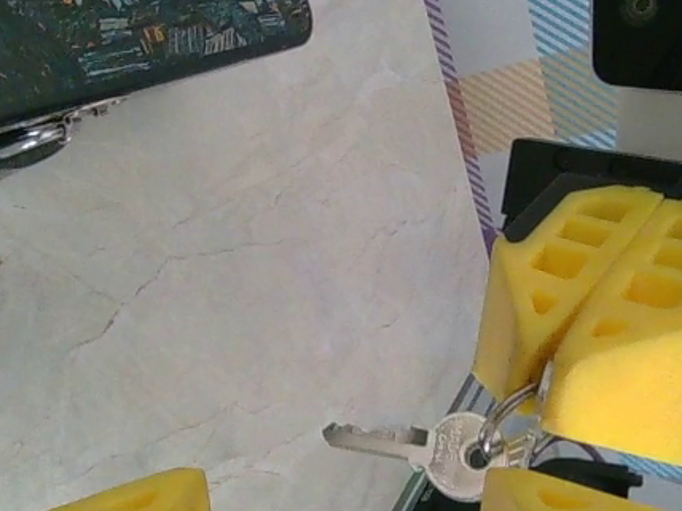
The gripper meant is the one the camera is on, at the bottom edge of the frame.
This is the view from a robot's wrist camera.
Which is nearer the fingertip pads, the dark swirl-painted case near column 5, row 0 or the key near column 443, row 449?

The key.

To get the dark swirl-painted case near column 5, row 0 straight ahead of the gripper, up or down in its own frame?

Up.

